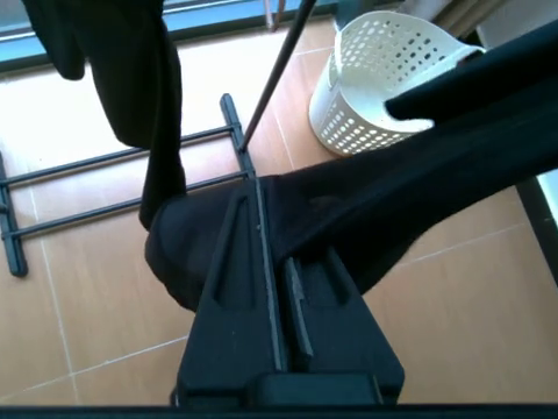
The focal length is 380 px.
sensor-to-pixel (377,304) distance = 49.0 in
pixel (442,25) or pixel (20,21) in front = pixel (20,21)
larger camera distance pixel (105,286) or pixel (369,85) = pixel (369,85)
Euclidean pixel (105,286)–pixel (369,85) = 42.6 in
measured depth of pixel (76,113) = 44.5 in
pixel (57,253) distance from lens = 40.8 in
